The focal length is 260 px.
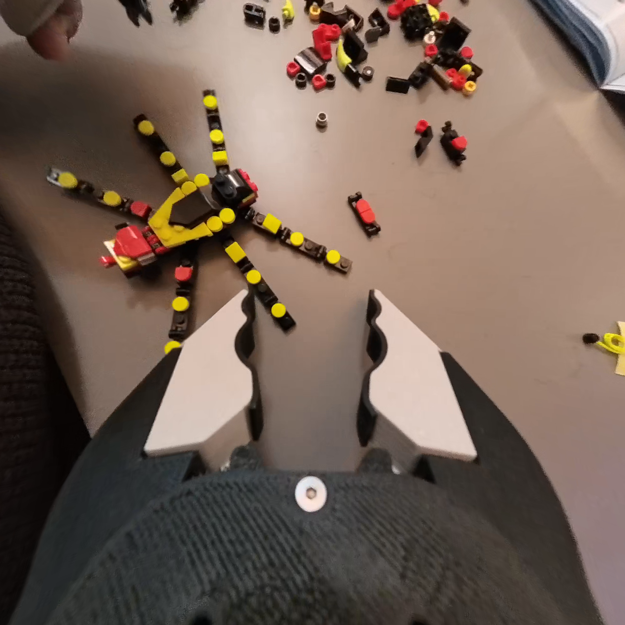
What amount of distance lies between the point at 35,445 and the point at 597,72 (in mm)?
412

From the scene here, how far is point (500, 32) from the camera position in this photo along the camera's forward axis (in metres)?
0.196

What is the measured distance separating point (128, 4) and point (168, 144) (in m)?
0.096

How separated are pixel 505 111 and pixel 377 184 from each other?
11.3cm

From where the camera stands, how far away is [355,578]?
4.0 centimetres

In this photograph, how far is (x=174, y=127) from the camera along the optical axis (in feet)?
0.548

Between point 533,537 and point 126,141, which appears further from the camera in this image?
point 126,141

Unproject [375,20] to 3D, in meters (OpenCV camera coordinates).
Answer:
(0.045, -0.209, 0.187)

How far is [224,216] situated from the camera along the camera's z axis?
142 mm

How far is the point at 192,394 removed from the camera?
0.074m

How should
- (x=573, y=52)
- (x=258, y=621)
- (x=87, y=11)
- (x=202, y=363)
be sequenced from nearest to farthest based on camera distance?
(x=258, y=621) < (x=202, y=363) < (x=87, y=11) < (x=573, y=52)

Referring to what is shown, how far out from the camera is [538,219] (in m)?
0.179

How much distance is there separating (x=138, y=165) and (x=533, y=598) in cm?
22.9

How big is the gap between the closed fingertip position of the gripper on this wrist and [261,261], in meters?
0.036

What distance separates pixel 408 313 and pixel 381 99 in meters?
0.150

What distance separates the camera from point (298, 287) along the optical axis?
0.527ft

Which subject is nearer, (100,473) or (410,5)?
(100,473)

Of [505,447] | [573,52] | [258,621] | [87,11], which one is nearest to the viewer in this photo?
[258,621]

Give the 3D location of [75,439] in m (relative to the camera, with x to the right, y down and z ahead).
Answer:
(-0.124, 0.067, 0.138)

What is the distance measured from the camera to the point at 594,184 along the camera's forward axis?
186 mm

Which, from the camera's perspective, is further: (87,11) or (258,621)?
(87,11)

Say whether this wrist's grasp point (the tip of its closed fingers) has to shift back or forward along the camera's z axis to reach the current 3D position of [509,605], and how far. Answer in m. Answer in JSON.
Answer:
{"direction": "back", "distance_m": 0.115}

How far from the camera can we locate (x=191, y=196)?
140 millimetres

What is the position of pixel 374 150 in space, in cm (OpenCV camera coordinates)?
(4.2, -10.9, 17.6)

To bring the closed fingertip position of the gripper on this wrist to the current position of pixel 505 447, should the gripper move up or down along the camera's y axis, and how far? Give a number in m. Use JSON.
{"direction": "down", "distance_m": 0.046}

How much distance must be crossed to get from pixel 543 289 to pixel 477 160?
9.8 centimetres

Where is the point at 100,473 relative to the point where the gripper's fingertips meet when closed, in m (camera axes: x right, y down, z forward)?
(-0.046, 0.049, -0.096)
